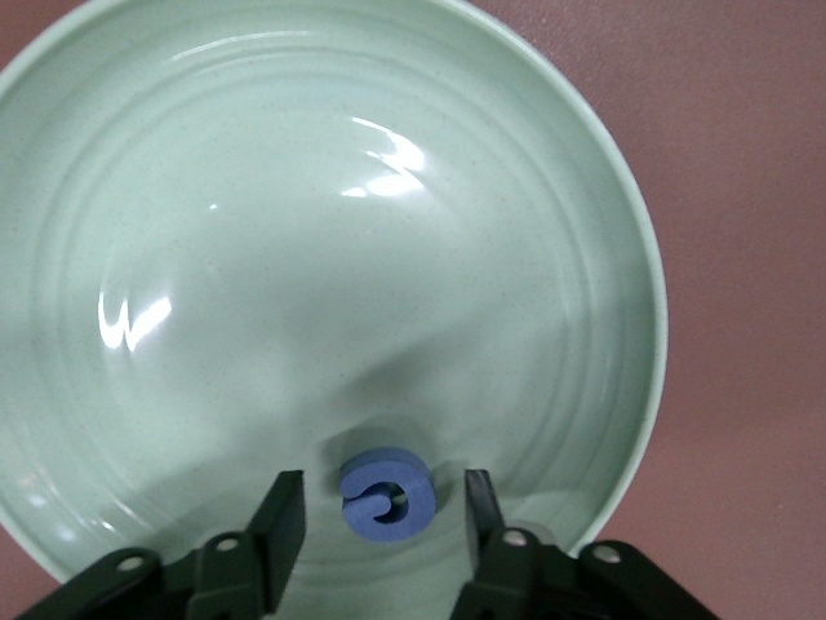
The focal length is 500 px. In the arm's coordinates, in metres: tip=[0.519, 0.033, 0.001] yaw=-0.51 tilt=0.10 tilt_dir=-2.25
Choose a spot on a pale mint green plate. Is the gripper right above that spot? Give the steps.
Pale mint green plate: at (314, 231)
Spot straight below the gripper: (383, 494)
Offset right in the picture ≈ -0.019 m
Offset up in the picture ≈ 0.085 m
Picture right, in the arm's axes = (cos(yaw), sin(yaw)) = (cos(-0.51), sin(-0.51)) = (0.873, -0.488)
Picture up, in the arm's axes = (-sin(yaw), cos(yaw)) = (0.488, 0.873)
Move = offset right × picture right + offset up × picture up = -0.019 × (0.873, -0.488) + 0.085 × (0.488, 0.873) = (0.025, 0.083) m
Target = tip + move = (0.519, 0.033) + (0.025, 0.083) = (0.544, 0.116) m
Length of the move = √(0.025² + 0.083²) = 0.087 m
Lined up (within 0.02 m)? 0.087 ≥ 0.02, so no
